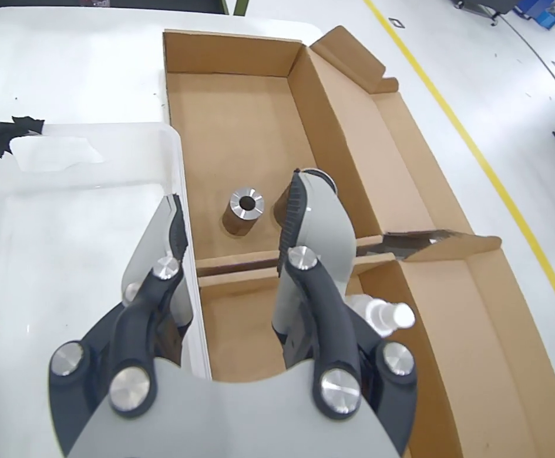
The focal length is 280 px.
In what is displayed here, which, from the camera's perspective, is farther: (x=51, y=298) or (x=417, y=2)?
(x=417, y=2)

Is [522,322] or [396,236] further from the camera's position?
[522,322]

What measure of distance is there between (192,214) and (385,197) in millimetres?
246

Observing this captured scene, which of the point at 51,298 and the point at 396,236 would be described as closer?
the point at 51,298

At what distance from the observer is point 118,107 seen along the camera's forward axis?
34.8 cm

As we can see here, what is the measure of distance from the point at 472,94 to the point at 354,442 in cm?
257.2

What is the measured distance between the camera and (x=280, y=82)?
451 millimetres

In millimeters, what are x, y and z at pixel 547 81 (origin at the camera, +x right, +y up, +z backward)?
(2728, 1460, -2714)

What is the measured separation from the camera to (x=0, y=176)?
24.6 cm

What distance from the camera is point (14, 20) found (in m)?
0.338

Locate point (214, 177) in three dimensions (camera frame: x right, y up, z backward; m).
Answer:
(-0.084, 0.065, -0.354)

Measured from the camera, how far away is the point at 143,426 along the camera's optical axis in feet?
0.176

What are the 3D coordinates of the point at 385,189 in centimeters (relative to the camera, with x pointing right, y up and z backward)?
(14.3, 5.2, -38.6)

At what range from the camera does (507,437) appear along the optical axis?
324mm

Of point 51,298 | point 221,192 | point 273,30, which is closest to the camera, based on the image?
point 51,298

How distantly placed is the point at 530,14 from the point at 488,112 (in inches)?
118.72

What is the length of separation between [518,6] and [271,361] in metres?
5.246

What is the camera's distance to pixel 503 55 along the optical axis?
2.552m

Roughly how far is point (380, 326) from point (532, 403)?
0.349 metres

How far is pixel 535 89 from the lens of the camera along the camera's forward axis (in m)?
2.493

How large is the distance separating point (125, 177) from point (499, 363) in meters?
0.529

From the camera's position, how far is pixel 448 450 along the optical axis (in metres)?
0.280

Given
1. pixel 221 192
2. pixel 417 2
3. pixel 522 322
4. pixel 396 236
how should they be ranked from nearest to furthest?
pixel 396 236
pixel 221 192
pixel 522 322
pixel 417 2
